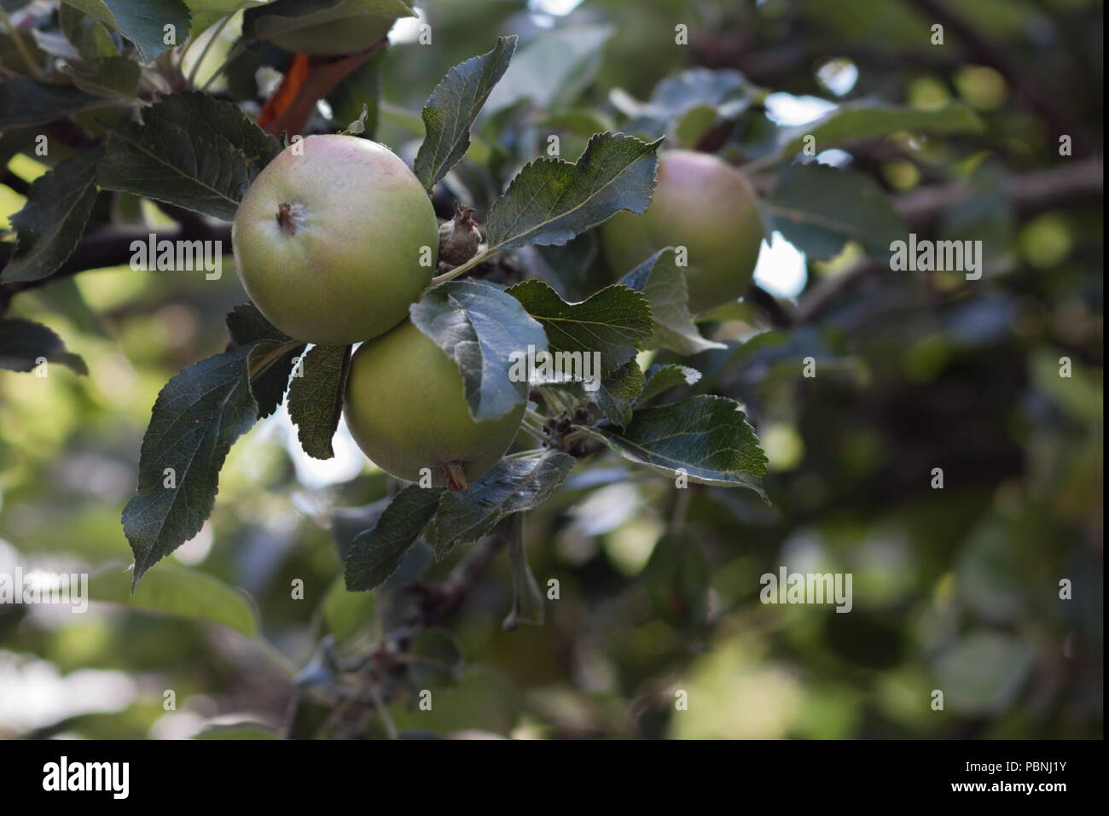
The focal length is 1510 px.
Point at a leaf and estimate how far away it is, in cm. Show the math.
Position in the image: (189, 450)
Endpoints: (132, 587), (240, 346)
Size in pixels = √((240 - 132)² + (587 - 346)²) = 264 px
Real size ≈ 7.3 cm
Depth = focal length × real size / size in pixels = 1510 × 7.3 / 264 = 41.8 cm
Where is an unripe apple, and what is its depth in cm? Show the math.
Position in the image: (335, 240)
Endpoints: (310, 342), (357, 137)
Size in pixels = √((357 - 310)² + (342 - 137)²) = 210 px
Real size ≈ 5.4 cm
Depth = focal length × real size / size in pixels = 1510 × 5.4 / 210 = 38.8 cm
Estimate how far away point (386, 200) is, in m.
0.390
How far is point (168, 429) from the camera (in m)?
0.414
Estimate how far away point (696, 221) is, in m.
0.505
